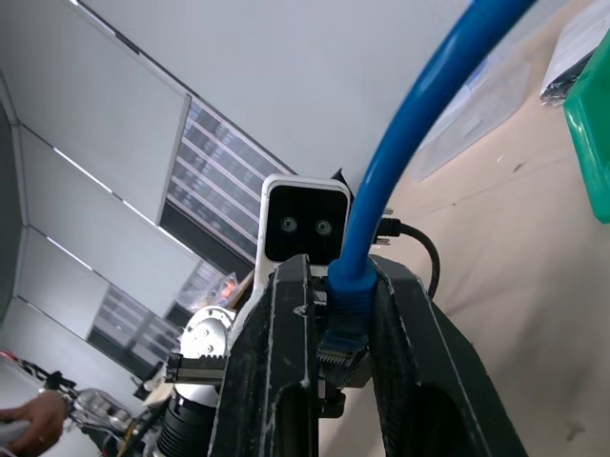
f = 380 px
The surface at (274, 222) farther than the surface at (287, 336) by? Round it.
About 13 centimeters.

What's the camera depth reading for the surface at (459, 271)? Round it.
About 30 centimeters.

Where along the depth axis is the surface at (219, 351), counting from the camera? Round it.
About 26 centimeters.

Depth check: is the surface at (448, 323) in front of the surface at (319, 32) from the camera's point of view? Answer yes or no.
Yes.

